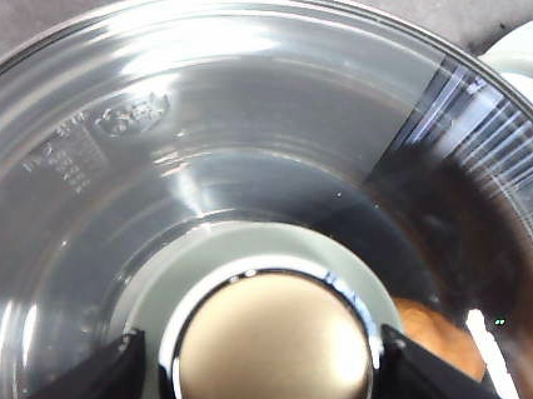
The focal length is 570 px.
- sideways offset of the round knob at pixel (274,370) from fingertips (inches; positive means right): 0.1
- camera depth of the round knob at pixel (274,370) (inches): 4.5
